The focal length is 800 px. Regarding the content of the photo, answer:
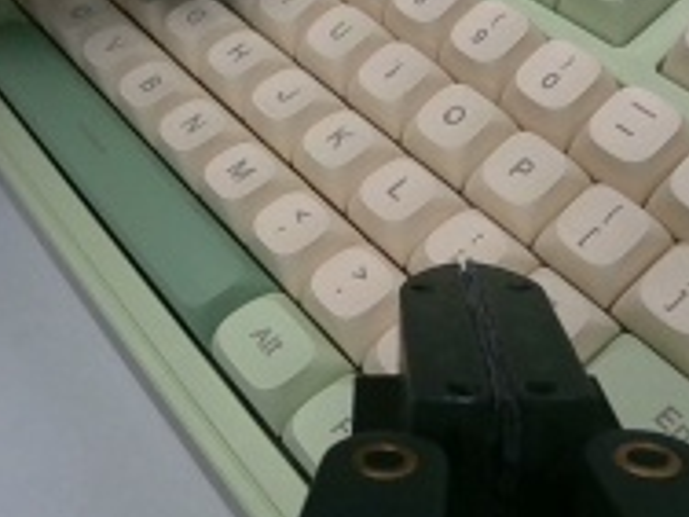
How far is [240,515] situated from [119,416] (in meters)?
0.039

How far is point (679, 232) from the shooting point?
134 mm

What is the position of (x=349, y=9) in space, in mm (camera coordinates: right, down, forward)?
(2, -56, 181)

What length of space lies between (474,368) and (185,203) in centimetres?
10.1

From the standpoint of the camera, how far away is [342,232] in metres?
0.152

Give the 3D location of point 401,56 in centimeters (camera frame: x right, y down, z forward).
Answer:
(1.2, -4.3, 16.9)

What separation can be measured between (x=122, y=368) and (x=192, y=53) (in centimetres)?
7.5

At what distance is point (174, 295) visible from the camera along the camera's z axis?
6.11 inches

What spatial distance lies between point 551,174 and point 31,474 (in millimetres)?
124

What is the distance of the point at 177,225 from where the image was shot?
16.3 centimetres

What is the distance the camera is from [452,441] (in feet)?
0.242

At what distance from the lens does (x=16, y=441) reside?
0.177 metres

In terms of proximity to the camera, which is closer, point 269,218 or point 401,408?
point 401,408

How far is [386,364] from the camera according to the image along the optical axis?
0.133 metres

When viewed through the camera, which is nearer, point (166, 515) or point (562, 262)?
point (562, 262)

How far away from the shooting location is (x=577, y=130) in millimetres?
150

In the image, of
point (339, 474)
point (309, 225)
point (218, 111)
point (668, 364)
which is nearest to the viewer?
point (339, 474)

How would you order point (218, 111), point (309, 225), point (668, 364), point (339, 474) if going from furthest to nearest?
point (218, 111)
point (309, 225)
point (668, 364)
point (339, 474)

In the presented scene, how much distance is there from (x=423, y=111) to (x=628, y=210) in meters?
0.047

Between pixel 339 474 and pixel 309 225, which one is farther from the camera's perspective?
pixel 309 225

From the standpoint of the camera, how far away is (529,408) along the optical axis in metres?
0.072

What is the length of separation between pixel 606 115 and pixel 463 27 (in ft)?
0.126

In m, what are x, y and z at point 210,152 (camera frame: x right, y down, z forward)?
(-0.028, -0.022, 0.171)
